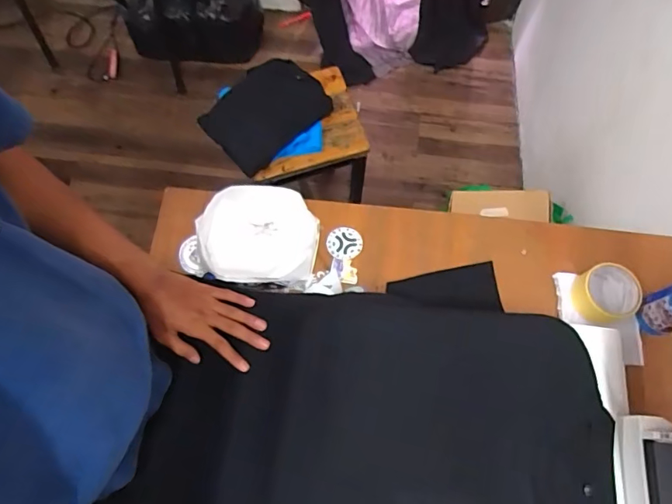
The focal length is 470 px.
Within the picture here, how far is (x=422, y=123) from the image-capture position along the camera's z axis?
6.029ft

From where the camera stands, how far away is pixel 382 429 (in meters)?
0.63

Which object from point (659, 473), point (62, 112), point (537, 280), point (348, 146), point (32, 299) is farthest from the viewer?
point (62, 112)

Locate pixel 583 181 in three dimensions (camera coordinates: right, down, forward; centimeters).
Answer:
(89.6, -25.6, 168.1)

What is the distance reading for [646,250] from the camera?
0.77m

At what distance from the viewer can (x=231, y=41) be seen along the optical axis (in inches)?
69.96

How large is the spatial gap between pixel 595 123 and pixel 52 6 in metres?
2.14

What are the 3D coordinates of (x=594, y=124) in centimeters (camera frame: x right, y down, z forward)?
(88.3, -43.5, 159.0)

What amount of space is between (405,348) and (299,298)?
0.554ft

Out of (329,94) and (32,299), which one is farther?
(329,94)

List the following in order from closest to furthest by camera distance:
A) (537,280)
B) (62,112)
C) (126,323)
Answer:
(126,323) → (537,280) → (62,112)

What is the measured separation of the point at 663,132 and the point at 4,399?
174.6cm

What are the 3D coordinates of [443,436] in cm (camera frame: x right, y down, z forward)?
(14.1, 24.3, 60.9)

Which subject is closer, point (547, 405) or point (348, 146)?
point (547, 405)

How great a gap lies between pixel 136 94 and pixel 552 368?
1.89 metres

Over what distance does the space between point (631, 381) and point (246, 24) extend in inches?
65.60

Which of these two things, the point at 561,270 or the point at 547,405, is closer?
the point at 547,405

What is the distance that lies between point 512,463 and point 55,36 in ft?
7.35

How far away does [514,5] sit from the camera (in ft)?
6.73

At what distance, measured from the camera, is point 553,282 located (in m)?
0.76

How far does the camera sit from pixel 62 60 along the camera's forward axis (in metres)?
1.92

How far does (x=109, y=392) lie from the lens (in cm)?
47.2

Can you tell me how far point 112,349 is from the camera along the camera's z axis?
0.48 meters
